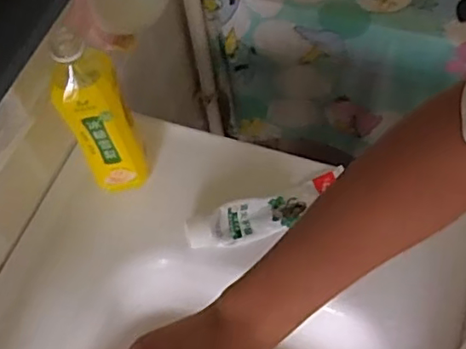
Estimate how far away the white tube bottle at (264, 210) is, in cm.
63.9
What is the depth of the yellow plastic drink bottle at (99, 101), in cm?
58.7
